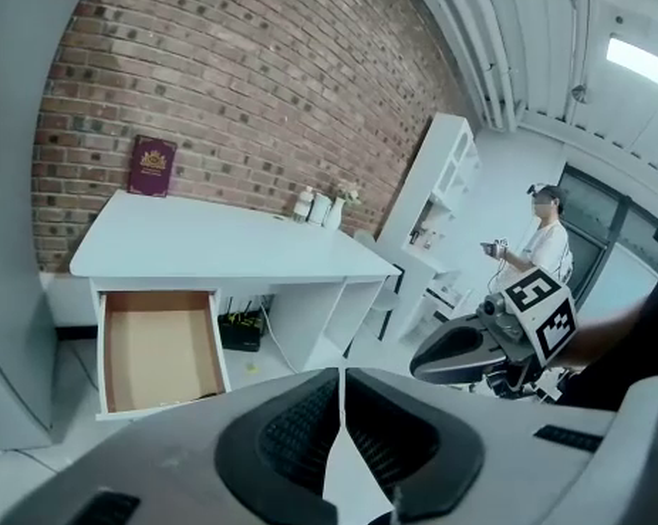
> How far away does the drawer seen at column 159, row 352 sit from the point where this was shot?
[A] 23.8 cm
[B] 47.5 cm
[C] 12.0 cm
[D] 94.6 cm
B
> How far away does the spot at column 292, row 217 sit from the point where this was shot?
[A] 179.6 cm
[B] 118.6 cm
B
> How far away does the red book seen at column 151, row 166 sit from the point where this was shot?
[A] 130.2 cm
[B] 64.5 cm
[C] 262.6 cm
B
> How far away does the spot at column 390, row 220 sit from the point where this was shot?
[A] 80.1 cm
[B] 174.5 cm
B
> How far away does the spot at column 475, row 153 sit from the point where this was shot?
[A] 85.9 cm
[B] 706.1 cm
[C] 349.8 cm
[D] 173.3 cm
D
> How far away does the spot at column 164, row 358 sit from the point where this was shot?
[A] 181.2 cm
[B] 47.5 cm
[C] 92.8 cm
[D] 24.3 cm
B
